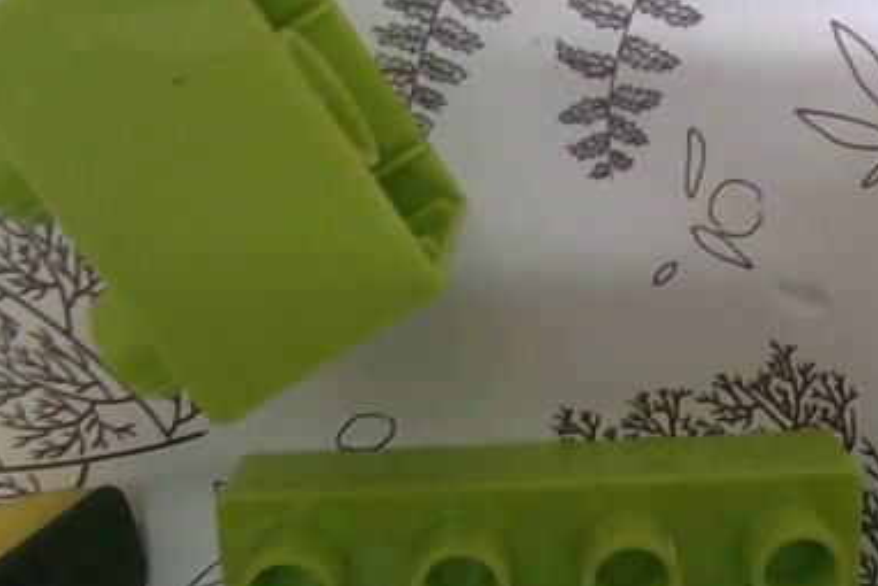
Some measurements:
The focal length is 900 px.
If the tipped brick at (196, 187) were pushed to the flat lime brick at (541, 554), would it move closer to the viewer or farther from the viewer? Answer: farther
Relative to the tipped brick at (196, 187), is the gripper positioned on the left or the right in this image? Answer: right
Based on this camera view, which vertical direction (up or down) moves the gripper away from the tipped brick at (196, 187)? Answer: down
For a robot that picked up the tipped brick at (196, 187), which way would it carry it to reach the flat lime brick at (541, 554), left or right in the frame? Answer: right
